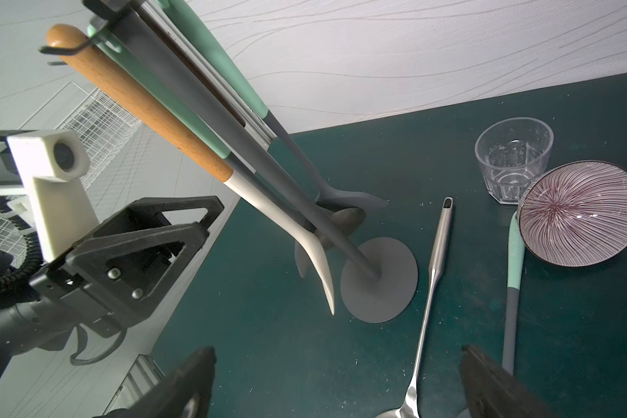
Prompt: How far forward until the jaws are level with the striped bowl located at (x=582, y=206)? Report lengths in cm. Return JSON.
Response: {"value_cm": 19}

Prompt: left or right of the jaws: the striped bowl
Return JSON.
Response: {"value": "right"}

